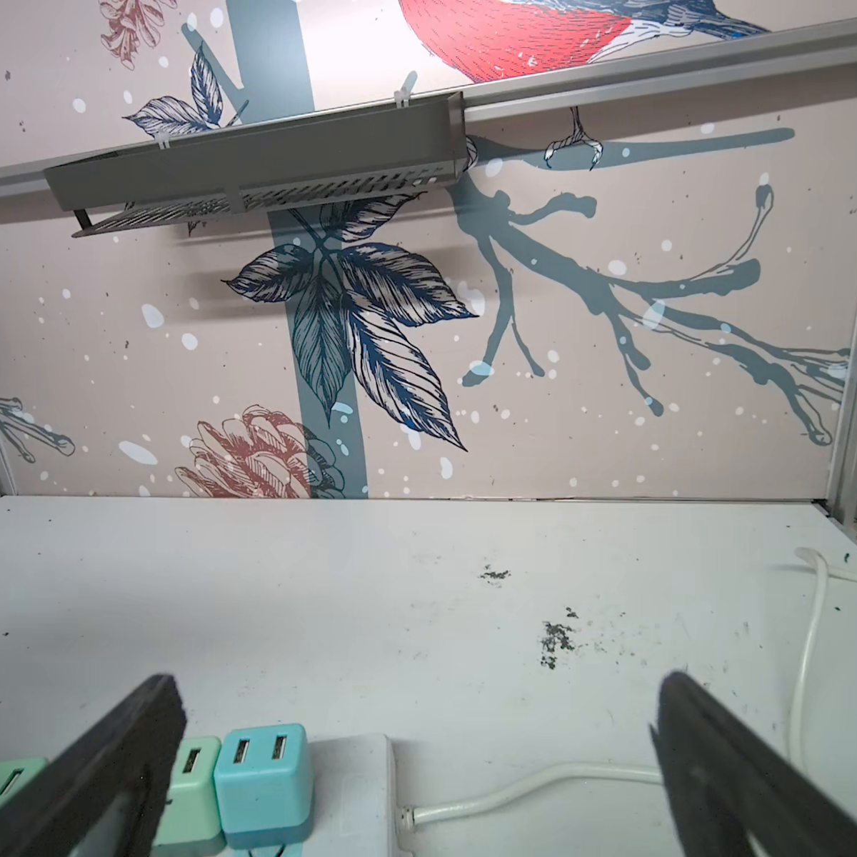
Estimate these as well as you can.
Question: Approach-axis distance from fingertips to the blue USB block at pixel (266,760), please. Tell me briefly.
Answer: 7.3 centimeters.

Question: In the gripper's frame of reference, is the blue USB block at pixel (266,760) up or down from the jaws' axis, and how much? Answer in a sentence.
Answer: The gripper should go 14.6 centimeters down.

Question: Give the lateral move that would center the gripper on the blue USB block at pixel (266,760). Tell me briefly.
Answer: 7.0 centimeters left, roughly.

